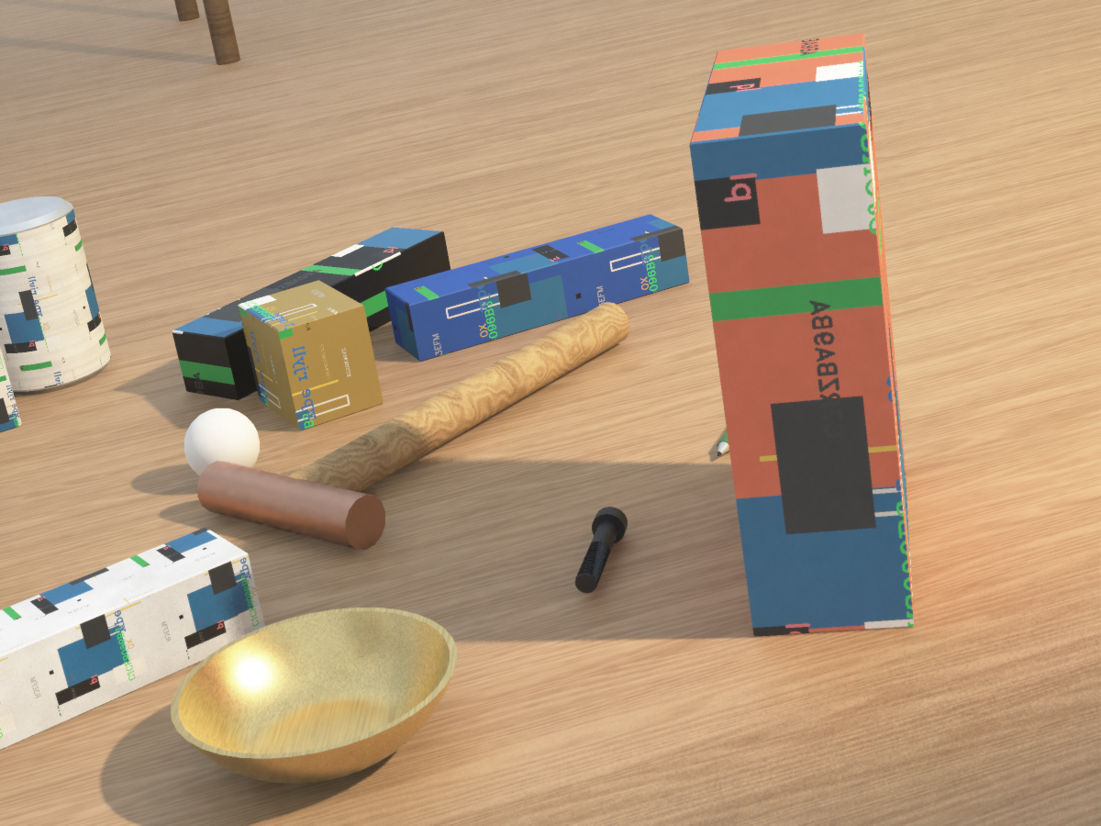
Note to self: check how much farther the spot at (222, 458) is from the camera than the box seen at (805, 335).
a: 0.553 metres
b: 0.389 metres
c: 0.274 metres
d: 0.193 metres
c
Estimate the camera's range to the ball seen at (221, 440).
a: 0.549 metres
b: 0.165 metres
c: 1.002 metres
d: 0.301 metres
c
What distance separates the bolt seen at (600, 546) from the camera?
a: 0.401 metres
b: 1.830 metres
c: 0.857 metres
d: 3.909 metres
c
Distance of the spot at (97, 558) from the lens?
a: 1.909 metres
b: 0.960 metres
b
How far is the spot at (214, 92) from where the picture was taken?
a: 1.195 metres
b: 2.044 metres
b
